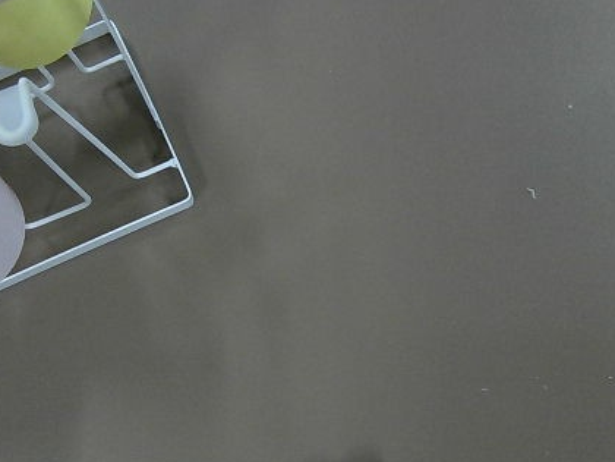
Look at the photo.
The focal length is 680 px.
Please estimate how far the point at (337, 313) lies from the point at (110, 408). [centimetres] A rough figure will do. 14 centimetres
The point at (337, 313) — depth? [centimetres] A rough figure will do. 41 centimetres
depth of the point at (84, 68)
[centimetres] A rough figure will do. 42 centimetres
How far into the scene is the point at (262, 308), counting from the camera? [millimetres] 406 millimetres
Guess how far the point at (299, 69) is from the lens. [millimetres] 439 millimetres
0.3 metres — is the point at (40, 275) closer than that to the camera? no
